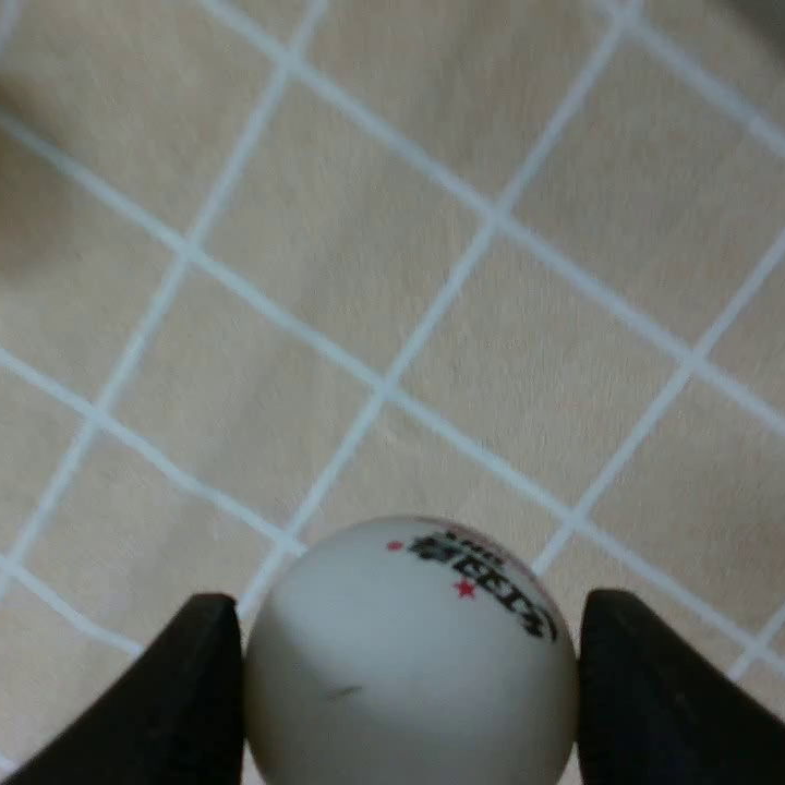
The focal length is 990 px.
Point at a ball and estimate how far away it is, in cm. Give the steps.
Pixel: (409, 666)
Endpoints: (248, 650), (572, 650)
Span in pixels = 572 - 248 = 324 px
Actual span ≈ 3.5 cm
Depth = focal length * actual span / span in pixels = 990 * 3.5 / 324 = 10.7 cm
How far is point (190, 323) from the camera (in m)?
0.204
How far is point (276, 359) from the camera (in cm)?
20.5
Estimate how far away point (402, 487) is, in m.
0.212
